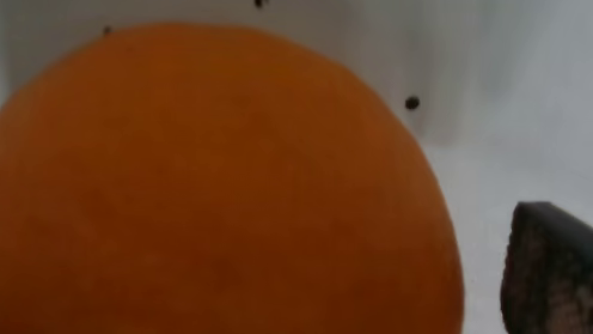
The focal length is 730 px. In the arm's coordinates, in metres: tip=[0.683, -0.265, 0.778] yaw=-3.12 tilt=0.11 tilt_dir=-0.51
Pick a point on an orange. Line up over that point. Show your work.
Orange: pixel (212, 202)
Going straight down, the gripper lands at: (228, 253)
Error right in the image ≈ -0.002 m
Error up in the image ≈ 0.017 m
Image right, in the arm's axes = (cos(yaw), sin(yaw)) = (cos(-3.12), sin(-3.12)) = (-1.000, -0.022)
Image up, in the arm's axes = (-sin(yaw), cos(yaw)) = (0.022, -1.000)
Move = error right · image right + error up · image up = -0.002 · (-1.000, -0.022) + 0.017 · (0.022, -1.000) = (0.002, -0.017) m
Goal = tip + move = (0.683, -0.265) + (0.002, -0.017) = (0.685, -0.282) m
Length of the move = √(0.002² + (-0.017)²) = 0.017 m
Lined up already (within 0.02 m)? 0.017 < 0.02, so yes
